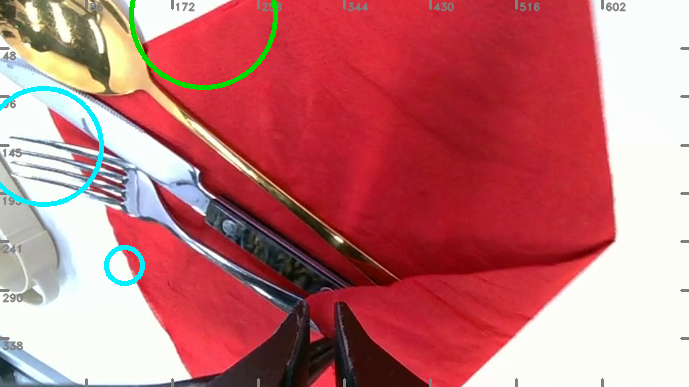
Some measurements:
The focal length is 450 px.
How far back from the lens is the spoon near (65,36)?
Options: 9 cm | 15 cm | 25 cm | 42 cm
15 cm
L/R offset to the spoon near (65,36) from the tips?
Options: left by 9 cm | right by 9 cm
left by 9 cm
